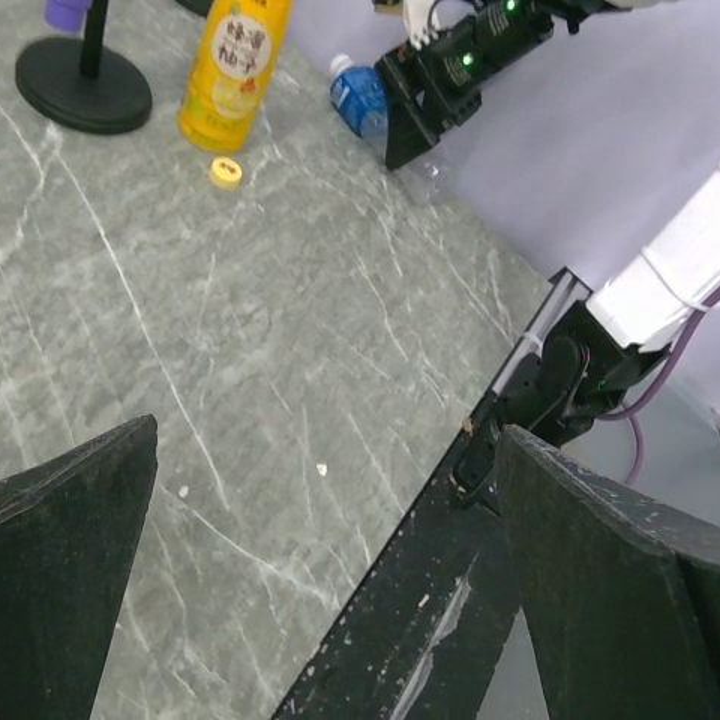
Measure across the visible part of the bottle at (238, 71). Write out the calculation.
Physical size: about 6.5 cm
Endpoints: (196, 59), (269, 81)
Apparent size = sqrt((269 - 196)^2 + (81 - 59)^2) = 76 px
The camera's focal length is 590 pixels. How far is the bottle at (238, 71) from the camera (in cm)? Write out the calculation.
Distance = focal length * physical size / apparent size = 590 * 6.5 / 76 = 50.5 cm
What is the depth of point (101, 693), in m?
0.316
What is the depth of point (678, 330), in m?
0.436
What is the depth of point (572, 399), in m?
0.472
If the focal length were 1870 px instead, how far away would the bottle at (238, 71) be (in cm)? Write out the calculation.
Distance = focal length * physical size / apparent size = 1870 * 6.5 / 76 = 159.9 cm
